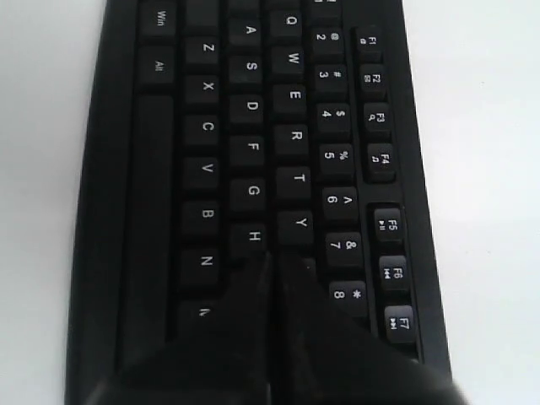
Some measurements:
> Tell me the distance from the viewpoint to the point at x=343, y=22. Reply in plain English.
The point at x=343, y=22 lies at roughly 19.6 centimeters from the camera.
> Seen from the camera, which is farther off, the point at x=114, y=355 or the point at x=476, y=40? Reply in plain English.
Ranking the point at x=114, y=355 and the point at x=476, y=40 by depth, the farther comes out as the point at x=476, y=40.
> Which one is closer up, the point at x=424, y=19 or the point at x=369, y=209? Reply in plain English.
Measured from the camera, the closer of the point at x=424, y=19 and the point at x=369, y=209 is the point at x=369, y=209.
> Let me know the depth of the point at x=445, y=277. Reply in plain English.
The point at x=445, y=277 appears at a camera distance of 19.0 centimeters.
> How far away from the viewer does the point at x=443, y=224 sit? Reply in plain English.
The image puts the point at x=443, y=224 at a depth of 19.7 centimeters.
